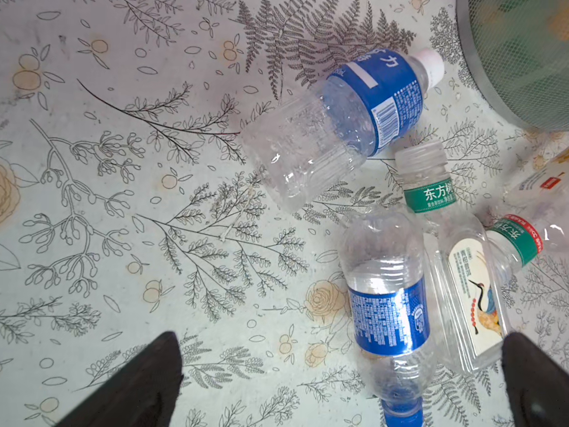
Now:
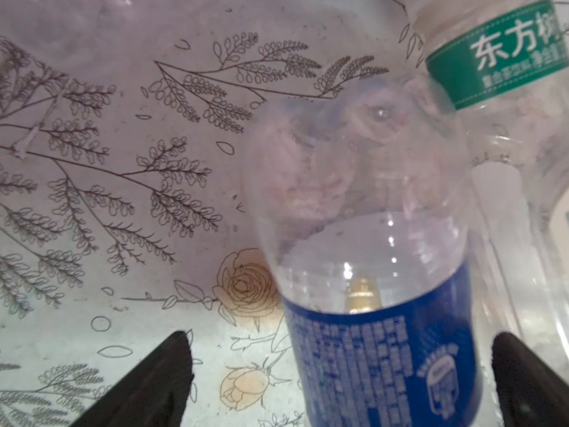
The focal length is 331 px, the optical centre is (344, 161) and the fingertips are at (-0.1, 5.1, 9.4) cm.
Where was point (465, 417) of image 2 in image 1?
[426, 333]
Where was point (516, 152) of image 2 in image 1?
[436, 231]
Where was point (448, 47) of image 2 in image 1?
[415, 189]
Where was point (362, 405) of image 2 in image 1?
[393, 328]
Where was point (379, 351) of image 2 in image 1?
[399, 306]
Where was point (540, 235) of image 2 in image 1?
[445, 261]
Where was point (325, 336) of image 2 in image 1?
[379, 303]
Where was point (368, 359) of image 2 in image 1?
[396, 310]
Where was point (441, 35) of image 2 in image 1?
[411, 184]
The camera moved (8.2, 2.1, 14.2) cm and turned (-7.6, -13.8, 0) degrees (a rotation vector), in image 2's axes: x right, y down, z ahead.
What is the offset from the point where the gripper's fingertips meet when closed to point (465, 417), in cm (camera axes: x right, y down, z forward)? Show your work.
Same point in image 1: (426, 333)
Lens distortion: small, but non-square pixels can throw off triangulation
Depth by eye: about 8.6 cm
Right of the camera: about 3.2 cm
Down from the camera: about 6.2 cm
From the fingertips = (right, down, depth) - fingertips = (3.2, 6.2, 8.6) - (-0.1, 5.1, 9.4) = (3.3, 1.1, -0.8) cm
Between the fingers? maybe
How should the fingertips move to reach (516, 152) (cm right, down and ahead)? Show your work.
Same point in image 1: (436, 231)
Lens distortion: small, but non-square pixels can throw off triangulation
Depth by eye: about 8.9 cm
Right of the camera = (x - centre x) * depth / focal length = (516 - 344) * 8.9 / 331 = 4.6 cm
Down from the camera = (y - centre y) * depth / focal length = (152 - 161) * 8.9 / 331 = -0.2 cm
From the fingertips = (right, down, depth) - fingertips = (4.6, -0.2, 8.9) - (-0.1, 5.1, 9.4) = (4.7, -5.3, -0.5) cm
Between the fingers? no
